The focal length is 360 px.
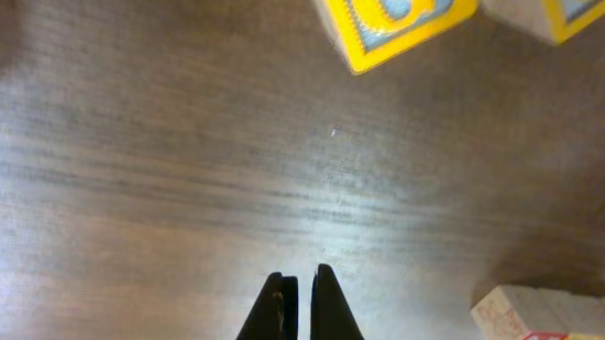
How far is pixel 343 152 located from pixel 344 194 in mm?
22

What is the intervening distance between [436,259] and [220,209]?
117 mm

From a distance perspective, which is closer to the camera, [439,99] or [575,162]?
[439,99]

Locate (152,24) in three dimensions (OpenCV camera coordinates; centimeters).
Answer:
(-4.3, -4.1, 9.9)

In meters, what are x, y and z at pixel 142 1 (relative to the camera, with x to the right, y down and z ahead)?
(-0.044, -0.046, 0.096)

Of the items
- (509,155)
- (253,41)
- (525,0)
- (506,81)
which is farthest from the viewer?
(509,155)

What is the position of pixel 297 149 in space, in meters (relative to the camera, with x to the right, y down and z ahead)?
(-0.002, -0.008, 0.134)

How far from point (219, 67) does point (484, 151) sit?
0.364 ft

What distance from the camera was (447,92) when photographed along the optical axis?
129 millimetres

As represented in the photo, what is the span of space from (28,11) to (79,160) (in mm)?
50

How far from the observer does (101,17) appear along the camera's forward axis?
96mm

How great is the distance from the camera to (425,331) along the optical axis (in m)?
0.240

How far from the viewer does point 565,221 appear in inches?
7.39

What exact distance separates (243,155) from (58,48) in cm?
6.6

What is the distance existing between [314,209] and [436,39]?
0.265ft

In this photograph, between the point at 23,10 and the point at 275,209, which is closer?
the point at 23,10

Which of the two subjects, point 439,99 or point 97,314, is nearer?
point 439,99

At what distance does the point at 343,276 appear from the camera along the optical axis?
18.8 centimetres

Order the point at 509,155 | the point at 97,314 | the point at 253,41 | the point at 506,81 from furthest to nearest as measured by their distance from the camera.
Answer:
the point at 97,314, the point at 509,155, the point at 506,81, the point at 253,41

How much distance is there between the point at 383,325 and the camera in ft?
0.742

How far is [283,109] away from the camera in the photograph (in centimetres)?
12.3

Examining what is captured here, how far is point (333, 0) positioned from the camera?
0.242 ft

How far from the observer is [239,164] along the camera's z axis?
0.134m
